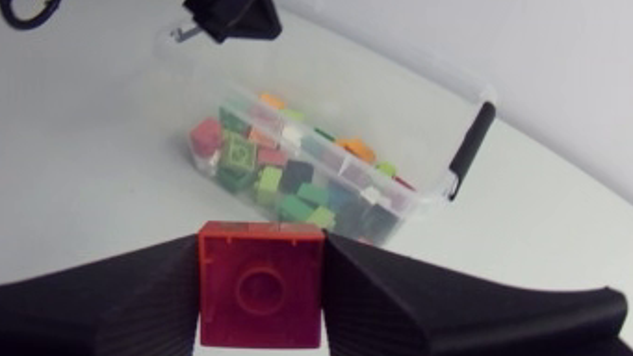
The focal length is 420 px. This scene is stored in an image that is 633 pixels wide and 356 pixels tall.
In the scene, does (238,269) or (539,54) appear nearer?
(238,269)

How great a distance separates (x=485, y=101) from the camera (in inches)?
14.69

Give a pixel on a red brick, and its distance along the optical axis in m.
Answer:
[260,293], 0.106 m

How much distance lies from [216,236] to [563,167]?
645mm

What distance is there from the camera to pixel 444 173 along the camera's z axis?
0.950 feet

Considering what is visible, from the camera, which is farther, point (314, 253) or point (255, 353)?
point (255, 353)

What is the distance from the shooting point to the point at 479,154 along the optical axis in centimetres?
57.6

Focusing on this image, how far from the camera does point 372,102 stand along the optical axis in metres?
0.46

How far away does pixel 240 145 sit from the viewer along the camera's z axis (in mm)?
382

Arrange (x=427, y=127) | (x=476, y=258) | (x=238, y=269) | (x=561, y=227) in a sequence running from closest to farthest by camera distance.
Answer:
(x=238, y=269) < (x=427, y=127) < (x=476, y=258) < (x=561, y=227)

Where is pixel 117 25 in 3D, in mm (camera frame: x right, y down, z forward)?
(-347, -266, 648)

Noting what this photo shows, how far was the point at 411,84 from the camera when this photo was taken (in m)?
0.42

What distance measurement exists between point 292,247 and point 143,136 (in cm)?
44.8

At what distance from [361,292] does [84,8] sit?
0.82 m

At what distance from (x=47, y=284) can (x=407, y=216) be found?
0.24 meters

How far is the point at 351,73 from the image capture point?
1.482 feet

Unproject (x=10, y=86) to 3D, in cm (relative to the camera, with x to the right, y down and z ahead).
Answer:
(-46.4, -13.1, 50.9)

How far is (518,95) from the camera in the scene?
612 millimetres
